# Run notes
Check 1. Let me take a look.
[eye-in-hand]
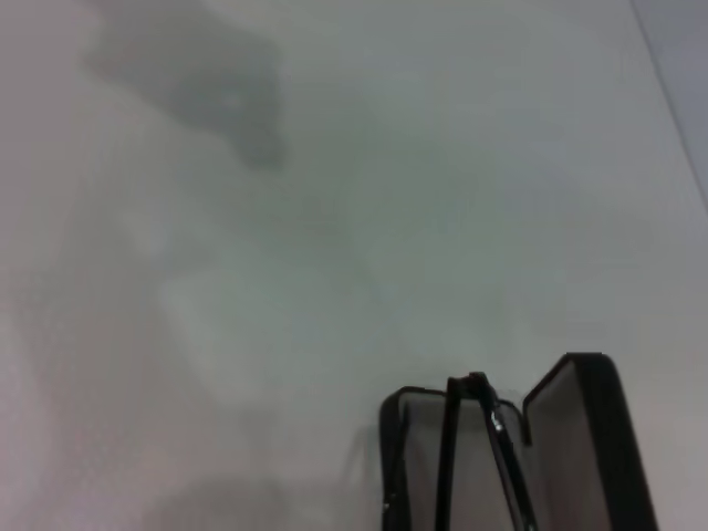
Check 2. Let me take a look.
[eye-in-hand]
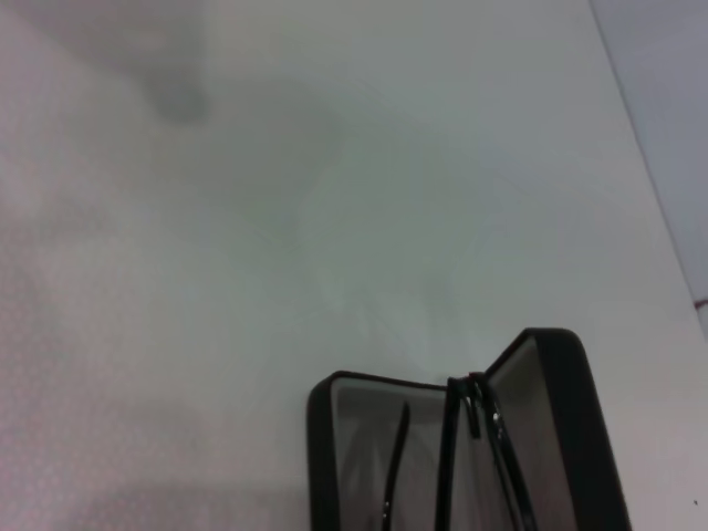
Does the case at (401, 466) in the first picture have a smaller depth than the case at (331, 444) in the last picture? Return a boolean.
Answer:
False
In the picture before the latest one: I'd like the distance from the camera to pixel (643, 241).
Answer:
16.5 inches
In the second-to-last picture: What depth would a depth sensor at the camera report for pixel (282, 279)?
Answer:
10.3 inches
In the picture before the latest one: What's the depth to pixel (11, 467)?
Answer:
7.5 inches
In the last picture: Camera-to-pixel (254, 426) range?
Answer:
7.9 inches
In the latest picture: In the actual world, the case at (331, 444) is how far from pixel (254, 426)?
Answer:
1.0 inches
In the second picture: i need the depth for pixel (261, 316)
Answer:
8.7 inches
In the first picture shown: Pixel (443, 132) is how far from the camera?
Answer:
14.2 inches
